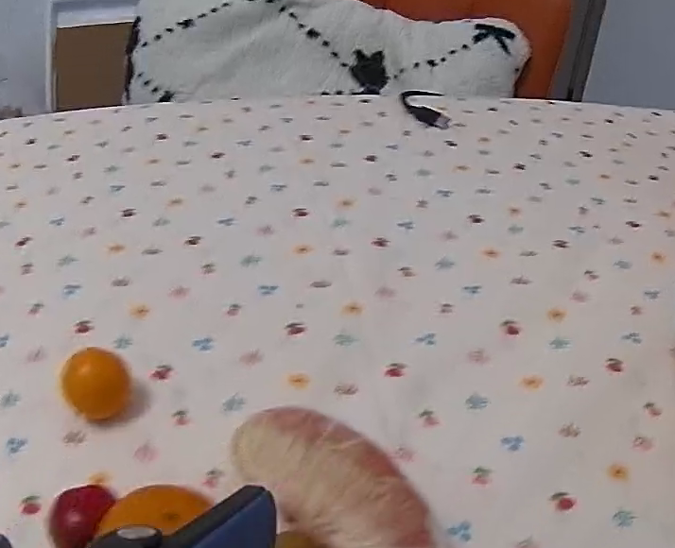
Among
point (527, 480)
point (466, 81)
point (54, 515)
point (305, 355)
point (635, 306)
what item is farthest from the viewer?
point (466, 81)

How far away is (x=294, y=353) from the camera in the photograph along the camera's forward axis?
0.27 meters

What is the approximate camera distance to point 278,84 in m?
0.78

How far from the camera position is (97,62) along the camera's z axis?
1516mm

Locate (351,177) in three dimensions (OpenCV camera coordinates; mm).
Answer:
(7, -54, 391)

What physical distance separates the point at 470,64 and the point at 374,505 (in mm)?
661

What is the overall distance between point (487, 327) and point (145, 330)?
0.466 feet

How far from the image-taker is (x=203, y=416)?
0.25m

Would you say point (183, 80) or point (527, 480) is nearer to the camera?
point (527, 480)

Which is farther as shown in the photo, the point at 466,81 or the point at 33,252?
the point at 466,81

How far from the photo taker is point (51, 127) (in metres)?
0.44

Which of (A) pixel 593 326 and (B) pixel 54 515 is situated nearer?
(B) pixel 54 515

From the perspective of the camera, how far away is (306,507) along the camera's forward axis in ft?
0.61

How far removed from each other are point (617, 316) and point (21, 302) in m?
0.27

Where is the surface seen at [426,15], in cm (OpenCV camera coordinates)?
(10.4, -33.6, 86.9)

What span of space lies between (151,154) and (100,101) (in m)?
1.30

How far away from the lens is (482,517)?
0.21 metres

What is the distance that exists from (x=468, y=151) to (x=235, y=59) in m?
0.44

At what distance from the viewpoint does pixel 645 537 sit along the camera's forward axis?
20.4 centimetres

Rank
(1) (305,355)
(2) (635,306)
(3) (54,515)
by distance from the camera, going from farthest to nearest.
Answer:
(2) (635,306), (1) (305,355), (3) (54,515)

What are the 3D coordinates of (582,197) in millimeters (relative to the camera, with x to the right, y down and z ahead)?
(139, -45, 386)

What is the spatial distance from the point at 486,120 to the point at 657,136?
13.3 centimetres

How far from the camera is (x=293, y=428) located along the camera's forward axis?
204mm
